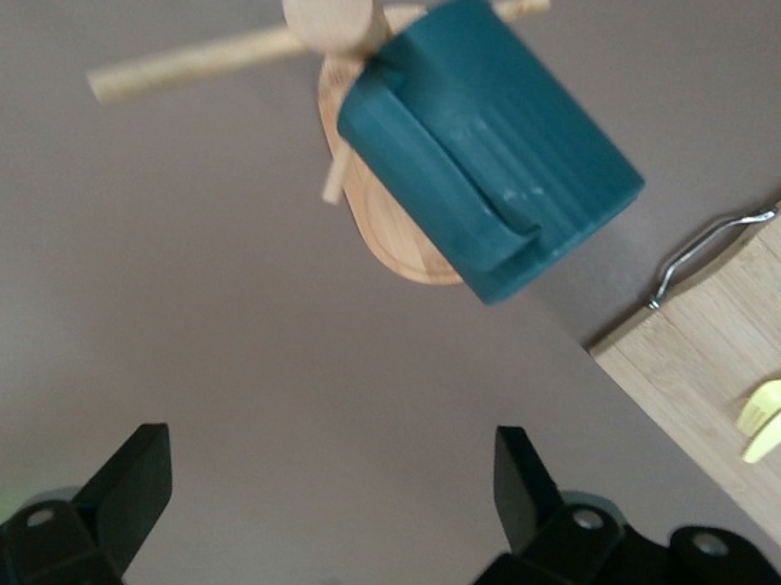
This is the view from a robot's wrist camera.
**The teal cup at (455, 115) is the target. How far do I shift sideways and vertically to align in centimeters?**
right by 3.9, up by 10.5

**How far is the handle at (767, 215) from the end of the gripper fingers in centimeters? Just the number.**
41.5

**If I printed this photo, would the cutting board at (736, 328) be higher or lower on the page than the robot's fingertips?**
higher

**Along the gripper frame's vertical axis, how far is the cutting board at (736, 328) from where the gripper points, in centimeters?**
down by 2.5

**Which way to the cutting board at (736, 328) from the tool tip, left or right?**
right

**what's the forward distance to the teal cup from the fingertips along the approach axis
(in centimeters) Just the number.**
2.6

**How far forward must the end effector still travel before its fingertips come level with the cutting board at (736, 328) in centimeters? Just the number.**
27.3

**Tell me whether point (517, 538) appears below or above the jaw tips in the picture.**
below

